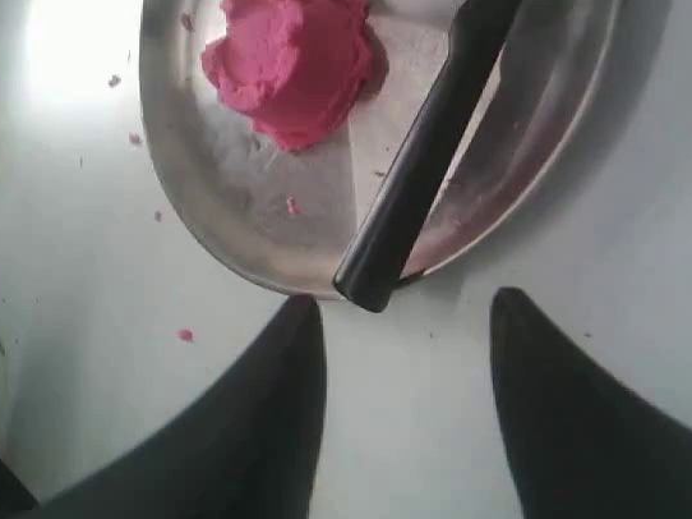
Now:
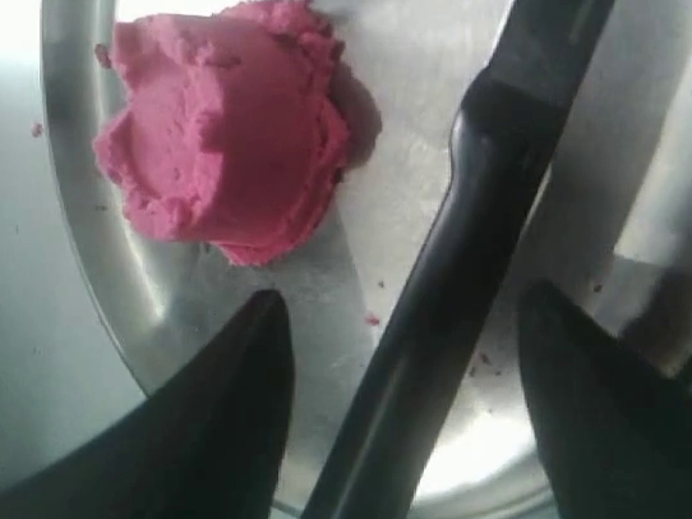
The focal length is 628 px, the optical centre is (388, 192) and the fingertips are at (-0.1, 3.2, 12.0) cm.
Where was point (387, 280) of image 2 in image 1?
[391, 145]
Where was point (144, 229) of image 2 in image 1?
[235, 104]
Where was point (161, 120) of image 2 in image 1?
[251, 39]
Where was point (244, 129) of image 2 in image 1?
[313, 38]
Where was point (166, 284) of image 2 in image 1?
[226, 170]
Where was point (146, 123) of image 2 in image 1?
[239, 42]
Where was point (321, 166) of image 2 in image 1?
[352, 75]
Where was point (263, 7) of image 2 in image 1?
out of view
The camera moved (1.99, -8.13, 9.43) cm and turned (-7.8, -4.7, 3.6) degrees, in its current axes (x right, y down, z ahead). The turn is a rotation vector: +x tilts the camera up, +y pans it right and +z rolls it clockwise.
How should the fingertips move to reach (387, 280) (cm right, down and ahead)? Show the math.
Match in image 1: (391, 145)
Lens distortion: small
Corrected for the turn = (391, 145) rotated by (7.8, 4.7, -3.6) degrees = (438, 56)
Parallax in y = 56 - 280 = -224 px
Pixels from centre = 56 - 192 = -136 px
Depth = (focal length * move down - pixels from centre * move ahead) / parallax = (628 * (-8.13) - (-136) * 9.43) / (-224) = (-5105.64 - (-1282.48)) / (-224) = -3823.16 / (-224) = 17.1 cm
Right of the camera = (x - centre x) * depth / focal length = (387 - 388) * 17.1 / 628 = 0.0 cm
Down from the camera = (y - centre y) * depth / focal length = (280 - 192) * 17.1 / 628 = 2.4 cm
Offset = (right, down, depth) - fingertips = (0.0, 2.4, 17.1) - (-0.1, 3.2, 12.0) = (0.1, -0.8, 5.1) cm
If I closed now, would that point be between the fingertips? no
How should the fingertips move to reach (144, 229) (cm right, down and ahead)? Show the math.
Match in image 1: (235, 104)
Lens distortion: small
Corrected for the turn = (235, 104) rotated by (7.8, 4.7, -3.6) degrees = (277, 25)
Parallax in y = 25 - 229 = -204 px
Pixels from centre = 25 - 192 = -167 px
Depth = (focal length * move down - pixels from centre * move ahead) / parallax = (628 * (-8.13) - (-167) * 9.43) / (-204) = (-5105.64 - (-1574.81)) / (-204) = -3530.83 / (-204) = 17.3 cm
Right of the camera = (x - centre x) * depth / focal length = (144 - 388) * 17.3 / 628 = -6.7 cm
Down from the camera = (y - centre y) * depth / focal length = (229 - 192) * 17.3 / 628 = 1.0 cm
Offset = (right, down, depth) - fingertips = (-6.7, 1.0, 17.3) - (-0.1, 3.2, 12.0) = (-6.6, -2.2, 5.3) cm
If I closed now, would that point be between the fingertips? no
